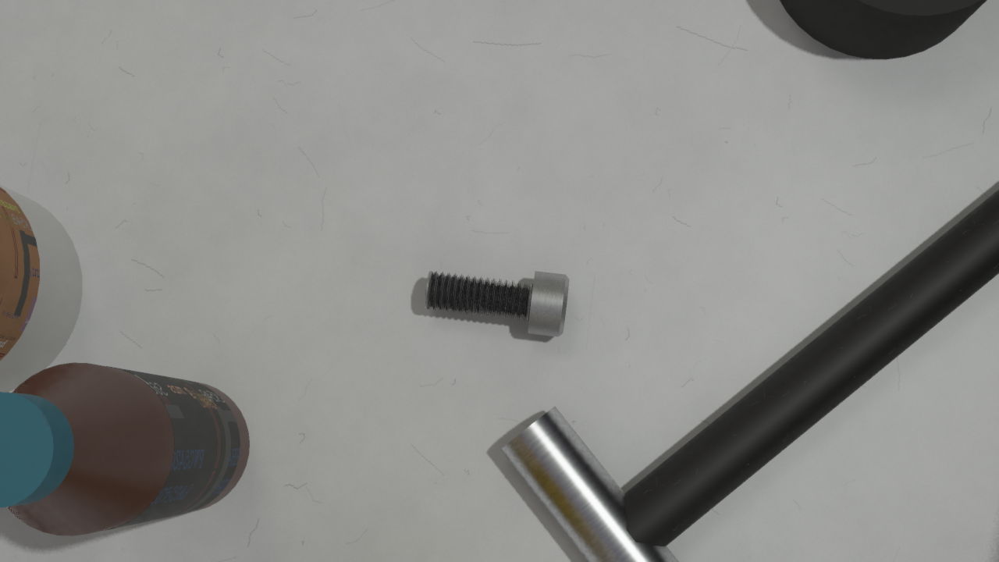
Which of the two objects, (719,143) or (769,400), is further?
(719,143)

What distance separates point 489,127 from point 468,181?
0.96 inches

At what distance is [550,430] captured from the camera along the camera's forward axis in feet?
1.368

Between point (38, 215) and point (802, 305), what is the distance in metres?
0.306

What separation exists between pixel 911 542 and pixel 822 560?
36mm

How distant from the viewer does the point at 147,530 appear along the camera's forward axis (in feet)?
1.446

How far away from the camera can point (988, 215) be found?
1.398 feet

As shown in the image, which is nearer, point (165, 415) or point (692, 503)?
point (165, 415)

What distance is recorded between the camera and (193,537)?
44.0 centimetres

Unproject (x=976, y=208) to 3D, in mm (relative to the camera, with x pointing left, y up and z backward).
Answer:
(-187, 28, -435)

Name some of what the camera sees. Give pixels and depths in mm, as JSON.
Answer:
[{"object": "bottle", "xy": [115, 448], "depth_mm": 319}]

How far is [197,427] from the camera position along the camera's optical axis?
377 millimetres

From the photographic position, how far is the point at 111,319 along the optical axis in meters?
0.453

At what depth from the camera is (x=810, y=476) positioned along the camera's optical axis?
17.18 inches

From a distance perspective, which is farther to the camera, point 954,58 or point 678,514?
point 954,58

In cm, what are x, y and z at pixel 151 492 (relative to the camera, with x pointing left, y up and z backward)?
(10.7, -6.5, -34.0)

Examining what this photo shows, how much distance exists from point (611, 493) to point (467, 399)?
7.0 cm

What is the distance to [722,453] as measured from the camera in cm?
41.4
